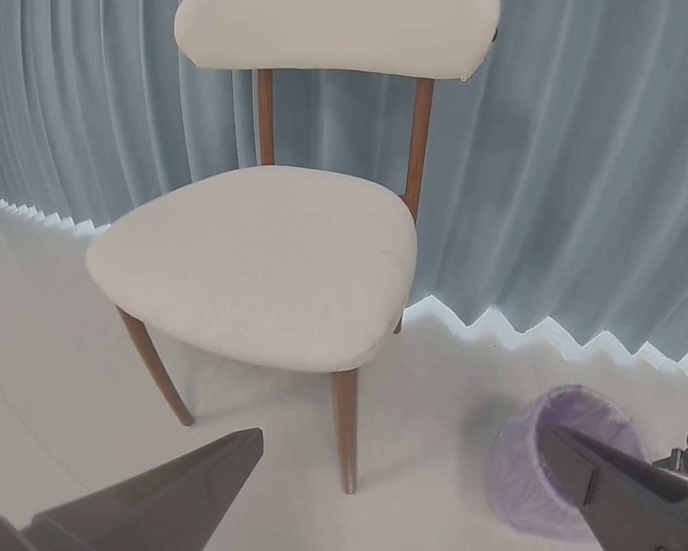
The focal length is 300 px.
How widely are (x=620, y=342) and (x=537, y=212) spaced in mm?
554

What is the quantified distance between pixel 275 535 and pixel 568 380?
79.4 centimetres

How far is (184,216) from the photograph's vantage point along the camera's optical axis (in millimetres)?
367

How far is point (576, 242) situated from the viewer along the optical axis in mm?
532

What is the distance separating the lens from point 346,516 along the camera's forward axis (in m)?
0.441

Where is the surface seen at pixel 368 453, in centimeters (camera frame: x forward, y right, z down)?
(53.5, 4.0, 35.5)

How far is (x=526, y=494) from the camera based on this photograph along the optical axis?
0.298m

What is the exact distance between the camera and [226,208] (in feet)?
1.262

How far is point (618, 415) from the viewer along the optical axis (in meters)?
0.326

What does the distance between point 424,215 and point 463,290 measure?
0.227m

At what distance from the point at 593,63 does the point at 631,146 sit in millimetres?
189

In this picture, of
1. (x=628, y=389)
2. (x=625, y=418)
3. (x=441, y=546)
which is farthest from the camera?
(x=628, y=389)

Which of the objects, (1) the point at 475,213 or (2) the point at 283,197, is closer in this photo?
(2) the point at 283,197

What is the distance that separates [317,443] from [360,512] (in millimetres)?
159

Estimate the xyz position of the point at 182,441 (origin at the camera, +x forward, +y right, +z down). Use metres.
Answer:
(0.544, -0.352, 0.339)

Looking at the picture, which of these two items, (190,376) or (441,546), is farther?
(190,376)

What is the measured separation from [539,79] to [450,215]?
14.40 inches

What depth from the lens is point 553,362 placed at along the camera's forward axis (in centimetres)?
68.8

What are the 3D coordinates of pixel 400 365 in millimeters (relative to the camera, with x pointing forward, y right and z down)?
(698, 135, 220)

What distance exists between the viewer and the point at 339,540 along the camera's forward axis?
1.339 feet

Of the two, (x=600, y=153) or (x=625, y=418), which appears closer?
(x=625, y=418)

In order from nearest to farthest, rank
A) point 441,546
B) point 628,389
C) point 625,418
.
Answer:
point 625,418, point 441,546, point 628,389

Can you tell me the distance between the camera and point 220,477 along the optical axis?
73 millimetres
